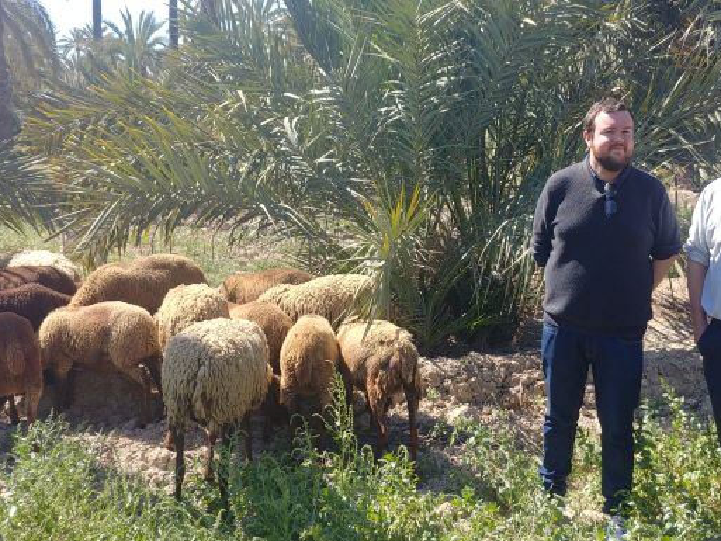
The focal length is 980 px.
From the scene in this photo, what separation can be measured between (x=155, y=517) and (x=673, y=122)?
4.38 metres

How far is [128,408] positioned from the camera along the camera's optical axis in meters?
6.57

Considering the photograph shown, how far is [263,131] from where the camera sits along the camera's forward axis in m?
7.09

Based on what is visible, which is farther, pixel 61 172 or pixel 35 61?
pixel 35 61

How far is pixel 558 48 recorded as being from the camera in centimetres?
701

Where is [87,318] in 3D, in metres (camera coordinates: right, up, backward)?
(-1.69, -0.30, -6.24)

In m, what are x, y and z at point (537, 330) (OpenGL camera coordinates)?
(1.40, -0.48, -7.68)

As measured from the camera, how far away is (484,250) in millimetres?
6244

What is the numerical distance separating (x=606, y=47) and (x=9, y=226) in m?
5.09

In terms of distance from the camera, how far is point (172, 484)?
531 centimetres

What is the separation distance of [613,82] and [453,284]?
79.4 inches

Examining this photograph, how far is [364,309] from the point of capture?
5.81 meters

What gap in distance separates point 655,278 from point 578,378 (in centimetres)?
59

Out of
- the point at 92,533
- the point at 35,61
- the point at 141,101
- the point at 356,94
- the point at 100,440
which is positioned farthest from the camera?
the point at 35,61

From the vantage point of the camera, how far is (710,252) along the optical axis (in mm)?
4196

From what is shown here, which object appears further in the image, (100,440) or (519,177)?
(519,177)

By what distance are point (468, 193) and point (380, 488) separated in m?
3.14

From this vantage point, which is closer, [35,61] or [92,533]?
[92,533]

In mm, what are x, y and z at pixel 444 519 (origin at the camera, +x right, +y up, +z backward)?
(396, -1168, -4593)

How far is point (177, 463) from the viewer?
5.01 metres

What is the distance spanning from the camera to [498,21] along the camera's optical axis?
663cm

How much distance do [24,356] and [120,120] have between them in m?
2.13

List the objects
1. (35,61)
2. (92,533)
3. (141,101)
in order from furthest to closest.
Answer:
(35,61), (141,101), (92,533)
